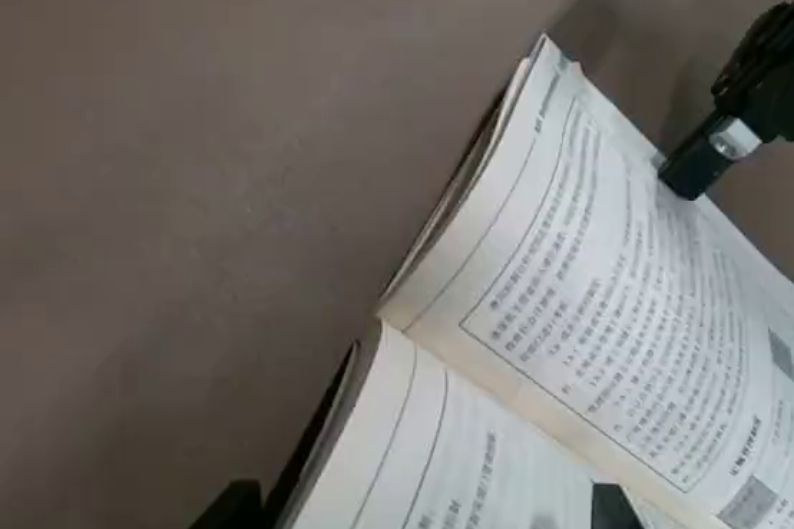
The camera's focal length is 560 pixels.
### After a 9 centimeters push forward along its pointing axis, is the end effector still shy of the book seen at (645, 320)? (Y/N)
N

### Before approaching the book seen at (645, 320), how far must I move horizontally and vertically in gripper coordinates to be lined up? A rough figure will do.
Shift 8 centimeters right and 4 centimeters up.

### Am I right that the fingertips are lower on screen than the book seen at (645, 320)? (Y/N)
Y.

